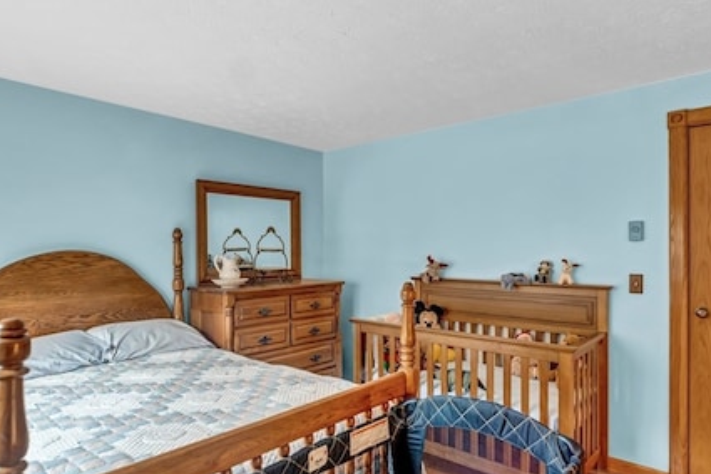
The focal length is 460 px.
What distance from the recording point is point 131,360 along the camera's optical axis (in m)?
2.67

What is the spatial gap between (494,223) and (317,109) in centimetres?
147

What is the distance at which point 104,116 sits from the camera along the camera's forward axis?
10.0ft

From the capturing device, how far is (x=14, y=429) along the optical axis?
81cm

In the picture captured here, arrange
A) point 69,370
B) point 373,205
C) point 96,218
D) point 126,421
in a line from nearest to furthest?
point 126,421, point 69,370, point 96,218, point 373,205

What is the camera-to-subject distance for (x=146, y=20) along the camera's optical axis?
195 cm

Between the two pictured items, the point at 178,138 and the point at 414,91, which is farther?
the point at 178,138

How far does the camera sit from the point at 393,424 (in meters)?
1.65

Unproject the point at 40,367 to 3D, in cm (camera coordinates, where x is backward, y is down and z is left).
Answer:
(-238, 66, 158)

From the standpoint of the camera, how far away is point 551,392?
2.69 metres

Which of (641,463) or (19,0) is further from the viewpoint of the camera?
(641,463)

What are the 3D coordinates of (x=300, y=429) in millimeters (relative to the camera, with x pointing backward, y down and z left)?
(-1408, 591, 166)

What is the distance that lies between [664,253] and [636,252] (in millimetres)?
145

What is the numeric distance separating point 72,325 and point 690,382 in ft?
11.7

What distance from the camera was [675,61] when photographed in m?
2.29

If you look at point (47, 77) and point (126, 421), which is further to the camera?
point (47, 77)

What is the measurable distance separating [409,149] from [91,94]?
2.26 m

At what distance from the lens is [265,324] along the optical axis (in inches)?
130

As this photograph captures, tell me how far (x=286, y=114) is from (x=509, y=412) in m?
2.51

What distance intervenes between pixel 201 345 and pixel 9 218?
4.21ft

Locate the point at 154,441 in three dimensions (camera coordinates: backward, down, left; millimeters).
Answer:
(-1583, 696, 680)

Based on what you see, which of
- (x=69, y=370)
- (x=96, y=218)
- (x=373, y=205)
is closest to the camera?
(x=69, y=370)

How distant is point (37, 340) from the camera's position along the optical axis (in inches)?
99.5
